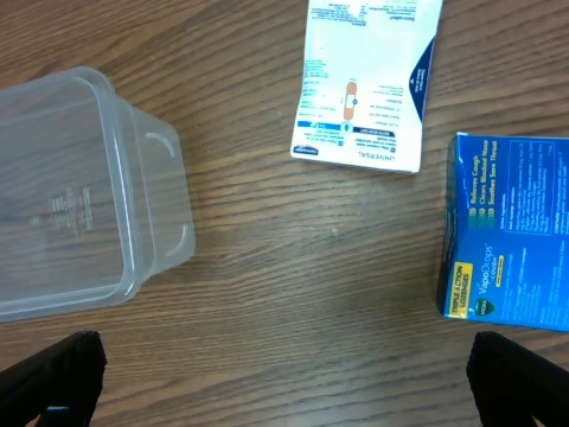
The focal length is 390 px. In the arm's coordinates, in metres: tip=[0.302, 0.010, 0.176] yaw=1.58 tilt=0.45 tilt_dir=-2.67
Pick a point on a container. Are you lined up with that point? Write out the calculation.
Container: pixel (49, 165)
Spot straight below the gripper: (337, 254)
Offset right in the image ~ -0.251 m
Offset up in the image ~ 0.067 m
Image right, in the arm's axes = (cos(yaw), sin(yaw)) = (cos(1.58), sin(1.58)) = (-0.009, 1.000)
Image up, in the arm's axes = (-sin(yaw), cos(yaw)) = (-1.000, -0.009)
Move = offset right * image right + offset up * image up = -0.251 * (-0.009, 1.000) + 0.067 * (-1.000, -0.009) = (-0.065, -0.252) m
Target = tip + move = (0.302, 0.010) + (-0.065, -0.252) = (0.237, -0.242) m
Length of the move = sqrt((-0.065)**2 + (-0.252)**2) = 0.260 m
Lined up (within 0.02 m)? 0.260 >= 0.02, so no
